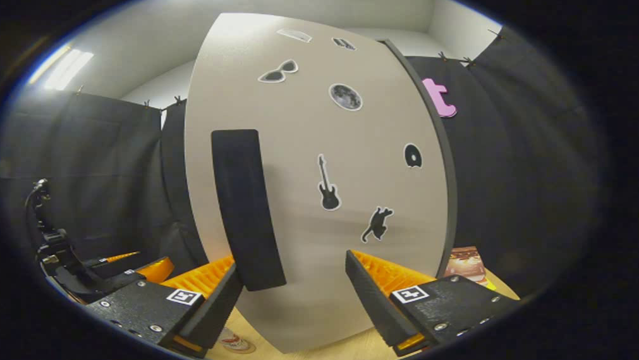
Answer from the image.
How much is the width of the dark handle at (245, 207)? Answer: 3.1 cm
